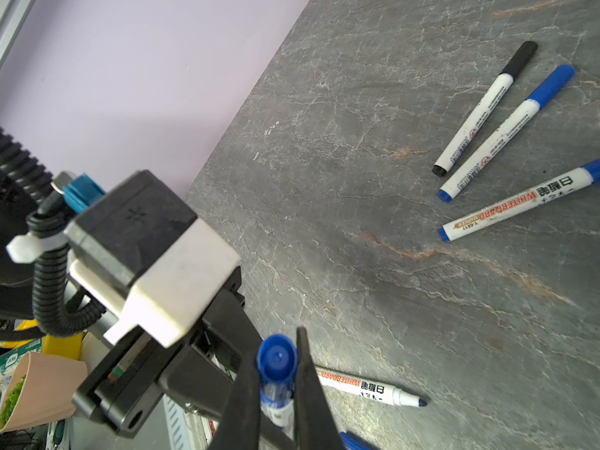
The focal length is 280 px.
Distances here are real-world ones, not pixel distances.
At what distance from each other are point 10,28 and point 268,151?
440 millimetres

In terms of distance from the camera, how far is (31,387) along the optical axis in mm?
525

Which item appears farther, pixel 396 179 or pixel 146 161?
pixel 146 161

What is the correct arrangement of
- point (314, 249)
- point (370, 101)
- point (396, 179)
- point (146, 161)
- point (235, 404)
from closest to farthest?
point (235, 404) → point (396, 179) → point (314, 249) → point (370, 101) → point (146, 161)

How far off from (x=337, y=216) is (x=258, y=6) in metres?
0.491

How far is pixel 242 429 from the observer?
0.063 metres

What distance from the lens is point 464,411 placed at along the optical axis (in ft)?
0.749

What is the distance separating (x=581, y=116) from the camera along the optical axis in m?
0.242

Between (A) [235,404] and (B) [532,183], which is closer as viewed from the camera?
(A) [235,404]

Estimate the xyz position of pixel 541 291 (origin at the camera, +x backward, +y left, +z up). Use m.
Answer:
(-0.224, -0.174, -0.045)

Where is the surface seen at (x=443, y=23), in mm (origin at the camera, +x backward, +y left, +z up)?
(-352, -175, 234)

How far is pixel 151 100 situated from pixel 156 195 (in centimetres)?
58.2

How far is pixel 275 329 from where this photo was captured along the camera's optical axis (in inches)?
14.01

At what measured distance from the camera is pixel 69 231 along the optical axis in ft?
0.257

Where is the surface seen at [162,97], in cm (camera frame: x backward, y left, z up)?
(-55.4, 29.3, 25.4)

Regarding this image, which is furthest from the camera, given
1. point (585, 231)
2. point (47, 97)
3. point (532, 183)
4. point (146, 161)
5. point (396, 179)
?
point (146, 161)

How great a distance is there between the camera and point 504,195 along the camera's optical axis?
0.257 m

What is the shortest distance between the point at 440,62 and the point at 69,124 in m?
0.637

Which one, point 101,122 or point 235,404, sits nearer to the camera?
point 235,404

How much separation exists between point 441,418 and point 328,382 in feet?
0.310

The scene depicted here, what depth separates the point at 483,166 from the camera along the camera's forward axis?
0.268 meters

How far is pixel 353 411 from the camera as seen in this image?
0.274m

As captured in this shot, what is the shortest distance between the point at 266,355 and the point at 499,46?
0.369 m
